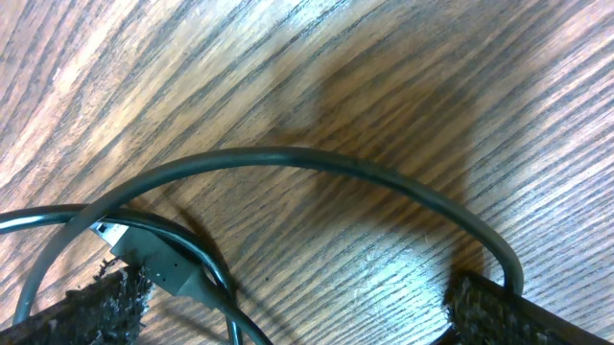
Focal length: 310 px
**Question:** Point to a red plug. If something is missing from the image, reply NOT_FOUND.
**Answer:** NOT_FOUND

**Question:** How far away from the viewer does the surface at <554, 123> sit (inches)? Roughly is fine.
**Answer:** 3 inches.

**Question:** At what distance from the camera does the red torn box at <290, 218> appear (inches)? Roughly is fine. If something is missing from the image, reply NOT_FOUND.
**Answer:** NOT_FOUND

**Question:** Let me know the depth of the surface at <401, 171>. (in inches) Roughly is fine.
**Answer:** 3 inches.

